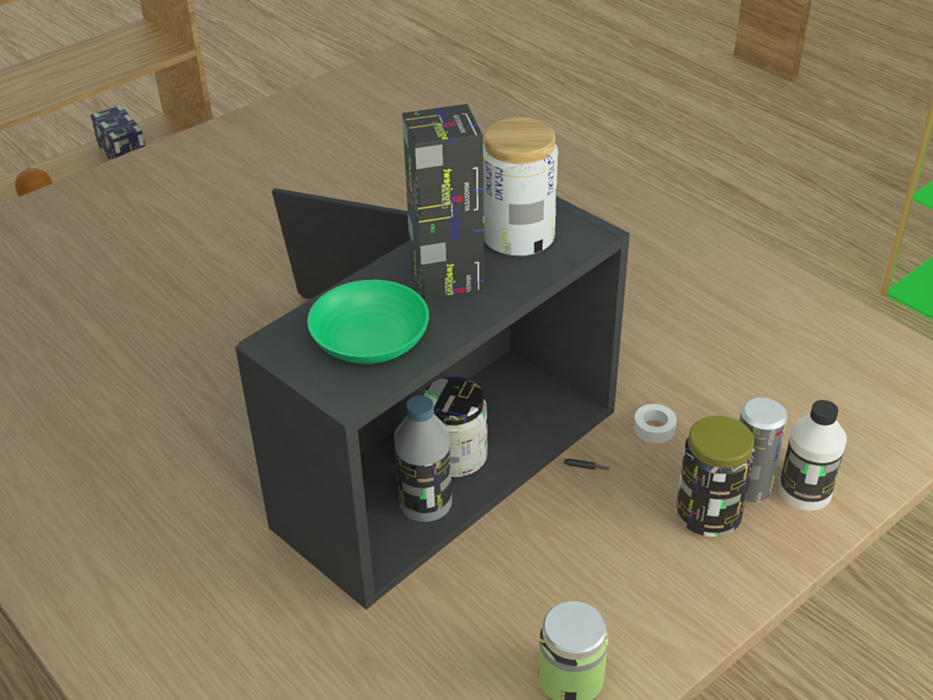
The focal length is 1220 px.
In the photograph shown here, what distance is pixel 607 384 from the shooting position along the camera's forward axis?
157.2 cm

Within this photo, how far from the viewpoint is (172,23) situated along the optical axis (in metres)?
2.45

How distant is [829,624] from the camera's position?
7.156 ft

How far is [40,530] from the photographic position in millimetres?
1477

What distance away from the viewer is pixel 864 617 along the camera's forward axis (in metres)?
2.19

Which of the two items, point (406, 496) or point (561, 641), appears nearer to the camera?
point (561, 641)

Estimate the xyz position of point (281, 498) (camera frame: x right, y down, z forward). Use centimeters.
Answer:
(-21.3, 17.1, 139.9)

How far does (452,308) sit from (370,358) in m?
0.14

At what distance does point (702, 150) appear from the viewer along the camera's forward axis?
3.38m

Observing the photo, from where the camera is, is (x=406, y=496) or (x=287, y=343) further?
(x=406, y=496)

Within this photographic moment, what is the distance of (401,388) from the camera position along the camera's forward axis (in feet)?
4.04

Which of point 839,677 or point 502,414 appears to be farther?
point 839,677

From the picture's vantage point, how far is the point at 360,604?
4.541 ft

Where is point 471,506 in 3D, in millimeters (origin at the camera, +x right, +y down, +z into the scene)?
(6, 189, 1475)

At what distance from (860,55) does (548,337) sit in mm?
2598

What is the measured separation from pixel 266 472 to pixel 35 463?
366 millimetres

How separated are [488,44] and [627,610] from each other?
2808 mm
